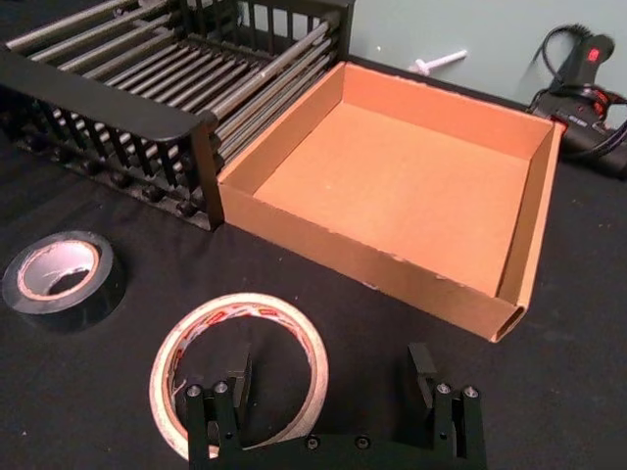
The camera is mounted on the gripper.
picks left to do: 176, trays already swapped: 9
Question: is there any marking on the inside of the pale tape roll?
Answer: yeah, there's red and white printing around the inside of its core.

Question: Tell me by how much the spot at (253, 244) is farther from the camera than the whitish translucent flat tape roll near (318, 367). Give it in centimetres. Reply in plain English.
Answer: Roughly 6.3 cm.

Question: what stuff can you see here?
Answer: cardboard tray, black rack with metal rods, two tape rolls, corded black tool, small white plastic piece, gripper fingers

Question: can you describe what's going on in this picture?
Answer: a dark tabletop holds an empty cardboard tray next to a black slatted rack with metal rods. two rolls of tape lie nearer the camera, with black gripper fingers at the bottom edge. a black tool with a cord and a small white plastic thing sit at the back by a pale wall.

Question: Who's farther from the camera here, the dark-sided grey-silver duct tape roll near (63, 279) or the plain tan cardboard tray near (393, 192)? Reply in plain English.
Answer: That's the plain tan cardboard tray.

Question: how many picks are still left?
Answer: 176 picks

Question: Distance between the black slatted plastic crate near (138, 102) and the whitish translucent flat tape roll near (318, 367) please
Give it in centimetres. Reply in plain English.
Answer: They're about 18.5 cm apart.

